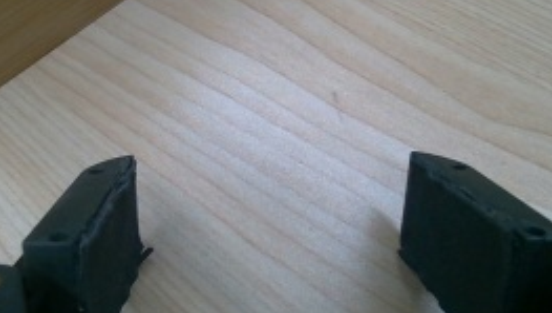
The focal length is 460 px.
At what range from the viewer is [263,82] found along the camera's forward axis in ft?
0.42

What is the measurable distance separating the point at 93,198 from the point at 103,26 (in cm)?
8.4

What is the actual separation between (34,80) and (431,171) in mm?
107

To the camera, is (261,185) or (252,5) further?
(252,5)

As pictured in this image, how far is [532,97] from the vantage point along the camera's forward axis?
133 mm

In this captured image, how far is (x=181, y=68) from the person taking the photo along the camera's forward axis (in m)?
0.13

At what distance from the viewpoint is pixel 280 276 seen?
10.4cm

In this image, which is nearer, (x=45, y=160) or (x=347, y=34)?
(x=45, y=160)

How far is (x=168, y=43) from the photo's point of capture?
0.440 ft

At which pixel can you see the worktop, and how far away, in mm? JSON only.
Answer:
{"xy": [376, 59], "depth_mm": 136}

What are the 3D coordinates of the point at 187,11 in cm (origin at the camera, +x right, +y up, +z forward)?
(-2.8, 4.5, 14.1)

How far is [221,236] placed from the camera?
10.7cm

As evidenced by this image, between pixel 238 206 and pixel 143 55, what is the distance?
0.06 metres

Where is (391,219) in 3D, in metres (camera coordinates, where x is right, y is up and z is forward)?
(0.027, -0.015, 0.112)

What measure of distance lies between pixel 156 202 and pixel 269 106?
0.04 meters

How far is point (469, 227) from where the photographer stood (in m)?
0.07

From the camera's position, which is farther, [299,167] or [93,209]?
[299,167]

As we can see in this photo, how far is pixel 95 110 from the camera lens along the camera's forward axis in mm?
121
